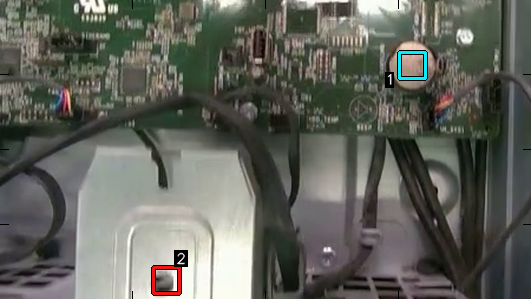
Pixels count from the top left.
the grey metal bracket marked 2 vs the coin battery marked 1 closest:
The grey metal bracket.
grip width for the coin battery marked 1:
2.0 cm.
